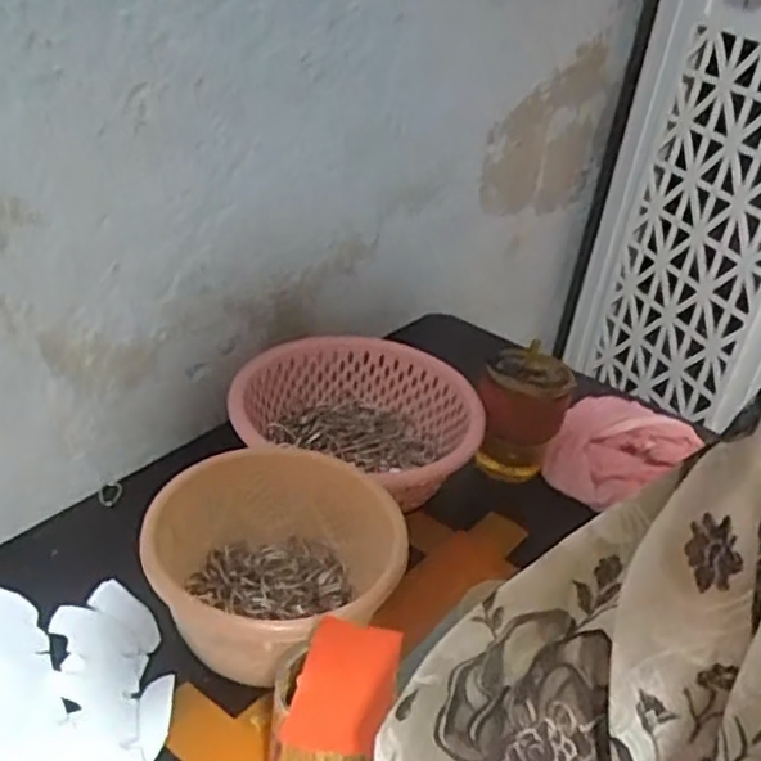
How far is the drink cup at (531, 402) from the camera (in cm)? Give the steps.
Opposite edges: (533, 340), (532, 476)
Actual size ≈ 13.2 cm
Size in the image = √((533 - 532)² + (476 - 340)²) = 136 px
Focal length ≈ 810 px
Depth = focal length × actual size / size in the image = 810 × 13.2 / 136 = 78.6 cm
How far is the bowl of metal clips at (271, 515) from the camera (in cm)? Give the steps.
Opposite edges: (180, 635), (390, 494)
Actual size ≈ 18.0 cm
Size in the image = √((390 - 180)² + (635 - 494)²) = 253 px
Depth = focal length × actual size / size in the image = 810 × 18.0 / 253 = 57.6 cm
